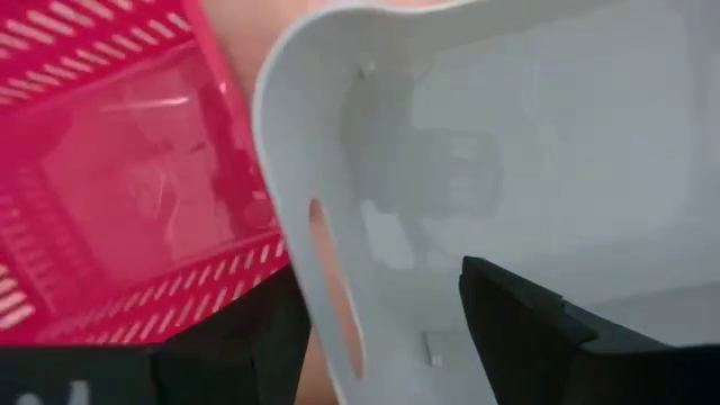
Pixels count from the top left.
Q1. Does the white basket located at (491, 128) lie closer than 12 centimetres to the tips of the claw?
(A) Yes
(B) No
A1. (A) Yes

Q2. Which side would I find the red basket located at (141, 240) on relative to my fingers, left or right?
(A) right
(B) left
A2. (B) left

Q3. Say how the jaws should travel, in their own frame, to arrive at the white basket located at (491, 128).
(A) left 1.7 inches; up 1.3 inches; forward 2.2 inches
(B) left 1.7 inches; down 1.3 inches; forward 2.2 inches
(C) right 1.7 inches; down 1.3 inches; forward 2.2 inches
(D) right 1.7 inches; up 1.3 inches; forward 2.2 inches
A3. (D) right 1.7 inches; up 1.3 inches; forward 2.2 inches

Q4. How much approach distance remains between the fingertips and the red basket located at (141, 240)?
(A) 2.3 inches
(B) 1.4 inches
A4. (A) 2.3 inches

